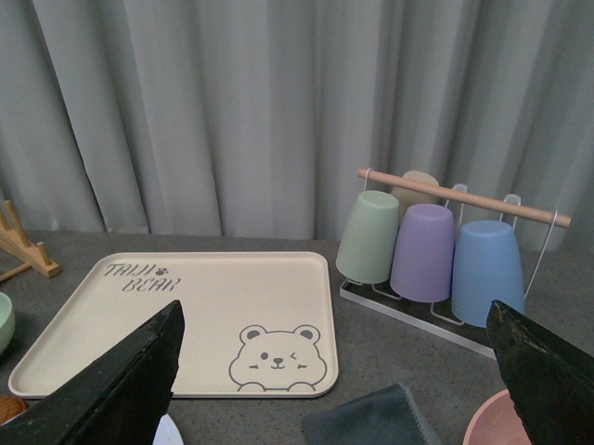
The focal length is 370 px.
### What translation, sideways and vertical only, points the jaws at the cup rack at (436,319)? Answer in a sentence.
The lateral and vertical move bringing the gripper in line with the cup rack at (436,319) is 6.9 in right and 11.0 in down.

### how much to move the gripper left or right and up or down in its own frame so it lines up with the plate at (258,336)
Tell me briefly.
Shift 2.3 in left and 11.5 in down.

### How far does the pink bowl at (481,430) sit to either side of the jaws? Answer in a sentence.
The left/right gap between the gripper fingers and the pink bowl measures 5.3 in right.

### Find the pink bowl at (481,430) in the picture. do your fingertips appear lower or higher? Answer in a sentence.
The fingertips are higher in the picture.

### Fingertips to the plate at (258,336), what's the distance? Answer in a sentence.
From the end effector fingertips to the plate at (258,336) it is 15.7 in.

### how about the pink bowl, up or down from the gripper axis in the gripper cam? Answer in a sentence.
Going by the hand-eye camera, the hand must shift toward the pink bowl down.

